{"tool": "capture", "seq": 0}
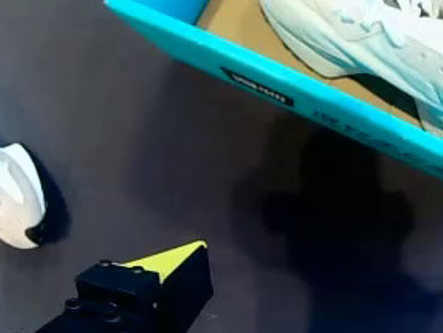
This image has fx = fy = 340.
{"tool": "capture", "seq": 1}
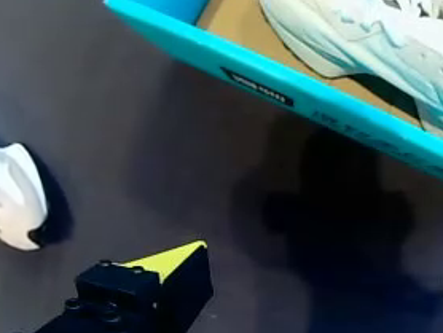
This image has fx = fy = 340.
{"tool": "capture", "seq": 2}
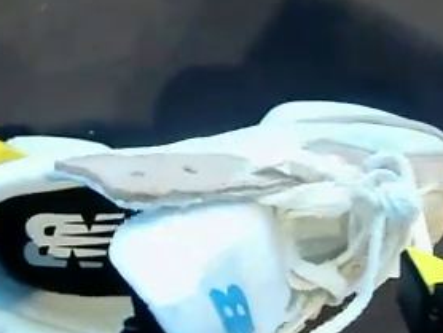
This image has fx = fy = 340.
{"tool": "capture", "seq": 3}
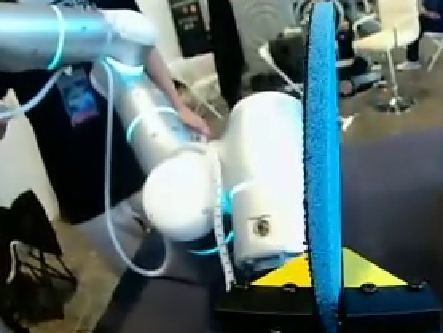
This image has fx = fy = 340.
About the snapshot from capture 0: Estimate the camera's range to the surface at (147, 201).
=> Roughly 33.9 centimeters
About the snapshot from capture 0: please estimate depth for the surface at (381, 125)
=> Roughly 15.8 centimeters
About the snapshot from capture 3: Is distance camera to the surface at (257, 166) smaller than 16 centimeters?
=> No
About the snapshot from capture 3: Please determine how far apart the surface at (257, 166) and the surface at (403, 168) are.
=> Roughly 43.1 centimeters
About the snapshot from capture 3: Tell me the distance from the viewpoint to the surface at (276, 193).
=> Roughly 32.1 centimeters
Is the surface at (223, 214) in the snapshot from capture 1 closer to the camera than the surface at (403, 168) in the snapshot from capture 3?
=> Yes
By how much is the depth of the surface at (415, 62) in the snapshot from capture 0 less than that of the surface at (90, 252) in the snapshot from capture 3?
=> 213.8 centimeters
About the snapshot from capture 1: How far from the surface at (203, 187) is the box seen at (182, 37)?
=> Roughly 17.2 centimeters
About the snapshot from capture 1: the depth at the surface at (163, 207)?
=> Roughly 33.5 centimeters
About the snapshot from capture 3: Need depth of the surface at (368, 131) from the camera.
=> Roughly 243.7 centimeters
